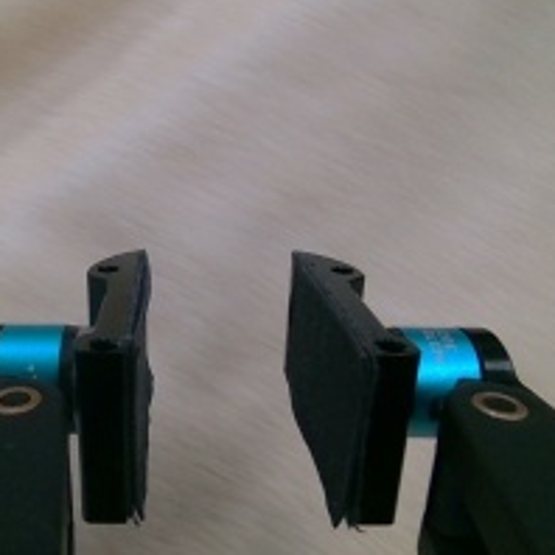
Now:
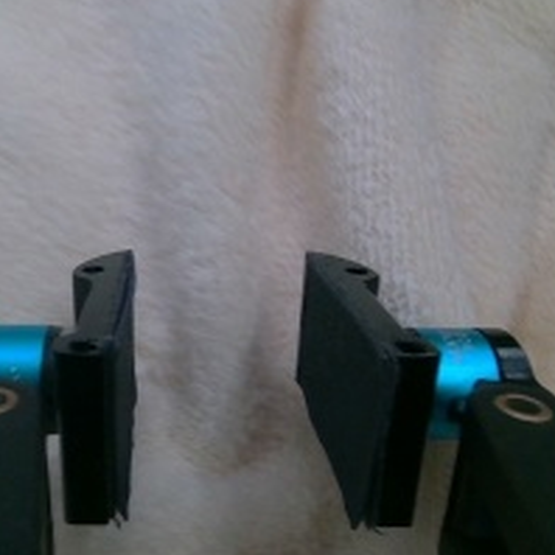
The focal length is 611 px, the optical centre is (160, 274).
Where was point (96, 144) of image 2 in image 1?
hidden
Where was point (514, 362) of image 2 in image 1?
on the gripper
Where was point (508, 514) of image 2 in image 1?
on the gripper
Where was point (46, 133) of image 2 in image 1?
hidden
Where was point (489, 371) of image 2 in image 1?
on the gripper
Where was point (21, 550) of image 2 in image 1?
on the gripper
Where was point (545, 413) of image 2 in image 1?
on the gripper
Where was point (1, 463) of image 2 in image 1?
on the gripper
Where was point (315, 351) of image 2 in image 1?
on the gripper
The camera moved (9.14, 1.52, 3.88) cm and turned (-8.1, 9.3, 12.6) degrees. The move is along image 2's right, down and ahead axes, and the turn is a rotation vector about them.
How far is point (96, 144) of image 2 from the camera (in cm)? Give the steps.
In image 1: hidden, so can't triangulate
Depth by eye: about 16.6 cm
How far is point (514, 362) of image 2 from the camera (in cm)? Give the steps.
In image 1: it moves with the camera, so can't triangulate
Depth by eye: about 8.1 cm
